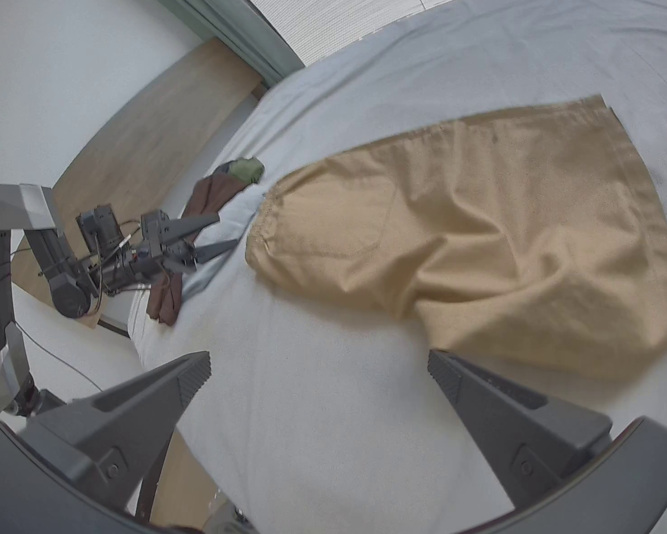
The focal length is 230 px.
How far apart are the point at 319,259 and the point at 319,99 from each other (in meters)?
0.557

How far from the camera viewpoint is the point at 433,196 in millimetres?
201

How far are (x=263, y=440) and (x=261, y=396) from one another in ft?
0.154

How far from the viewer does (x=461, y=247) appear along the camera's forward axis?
0.492 feet

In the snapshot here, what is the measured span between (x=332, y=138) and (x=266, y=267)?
0.285 metres

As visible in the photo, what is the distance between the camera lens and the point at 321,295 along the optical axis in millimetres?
228

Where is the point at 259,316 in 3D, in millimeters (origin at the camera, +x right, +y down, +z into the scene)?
(-98, 67, 302)

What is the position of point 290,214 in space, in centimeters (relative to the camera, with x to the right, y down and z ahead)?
(-5.1, -6.3, 27.5)

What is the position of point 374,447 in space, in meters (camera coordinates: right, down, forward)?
(0.033, 0.141, 0.160)

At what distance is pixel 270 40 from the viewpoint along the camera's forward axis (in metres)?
0.845

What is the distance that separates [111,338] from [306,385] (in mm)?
956

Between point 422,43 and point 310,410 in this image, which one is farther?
point 422,43

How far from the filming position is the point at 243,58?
0.945 metres

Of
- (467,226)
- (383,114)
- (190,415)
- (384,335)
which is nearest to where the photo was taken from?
(467,226)

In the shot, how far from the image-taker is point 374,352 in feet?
0.652

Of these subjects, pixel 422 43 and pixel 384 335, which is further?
pixel 422 43

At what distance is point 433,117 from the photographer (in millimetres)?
276

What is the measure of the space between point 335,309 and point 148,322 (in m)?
0.602

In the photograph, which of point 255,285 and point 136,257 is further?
point 255,285

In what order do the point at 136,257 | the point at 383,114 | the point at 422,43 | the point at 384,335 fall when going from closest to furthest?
the point at 384,335, the point at 136,257, the point at 383,114, the point at 422,43

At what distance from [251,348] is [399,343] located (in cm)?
18.5

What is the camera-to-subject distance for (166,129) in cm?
74.8

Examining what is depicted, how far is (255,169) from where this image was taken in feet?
1.615
